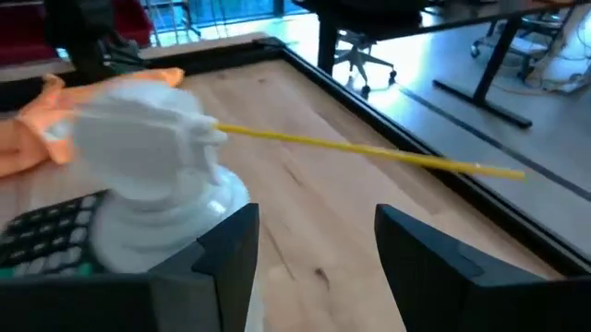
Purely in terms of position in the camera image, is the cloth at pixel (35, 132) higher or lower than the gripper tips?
Higher.
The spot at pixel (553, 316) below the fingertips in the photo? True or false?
True.
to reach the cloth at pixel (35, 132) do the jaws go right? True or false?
false
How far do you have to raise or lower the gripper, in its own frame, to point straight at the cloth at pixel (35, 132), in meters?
Down by 0.034 m.
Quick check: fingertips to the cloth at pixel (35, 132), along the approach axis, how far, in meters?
Approx. 0.258 m.
